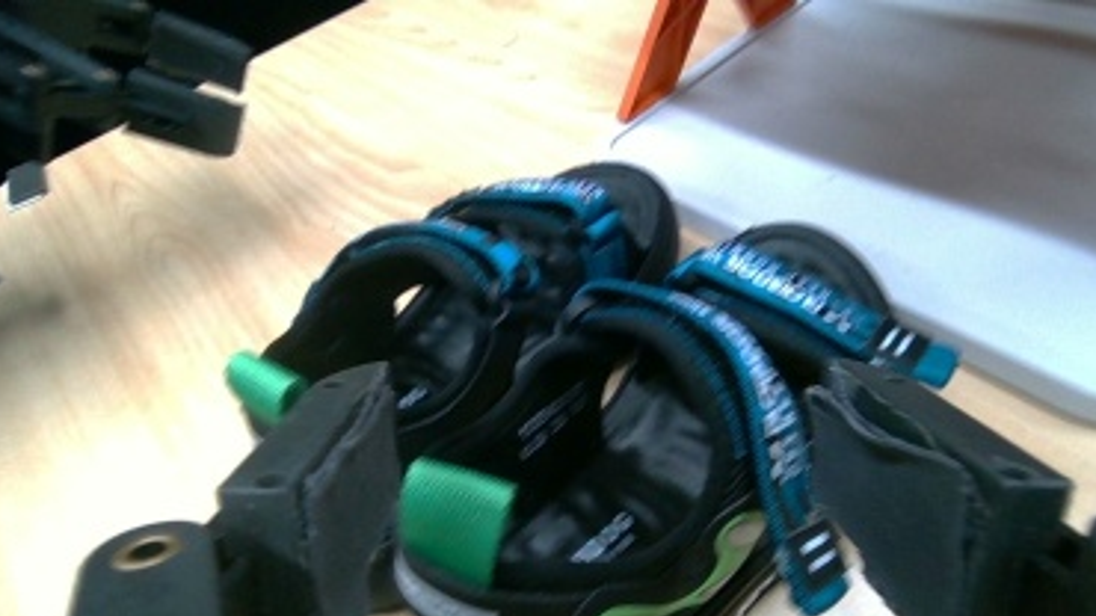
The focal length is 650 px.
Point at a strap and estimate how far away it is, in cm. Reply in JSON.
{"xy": [733, 268], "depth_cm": 18.4}
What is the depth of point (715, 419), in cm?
13.8
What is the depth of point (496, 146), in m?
0.347
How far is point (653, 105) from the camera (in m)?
0.325
